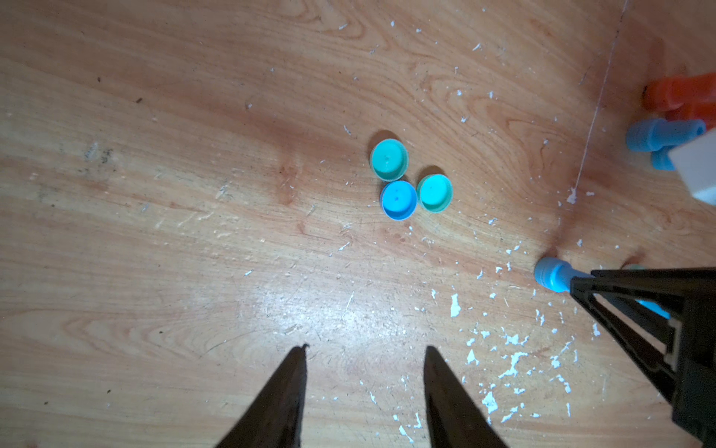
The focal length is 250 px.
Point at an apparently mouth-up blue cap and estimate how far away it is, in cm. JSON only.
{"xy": [398, 200], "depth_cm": 18.3}
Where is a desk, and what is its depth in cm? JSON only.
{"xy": [155, 194], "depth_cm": 14.9}
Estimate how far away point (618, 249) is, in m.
0.249
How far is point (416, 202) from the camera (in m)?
0.182
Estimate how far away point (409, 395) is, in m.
0.218
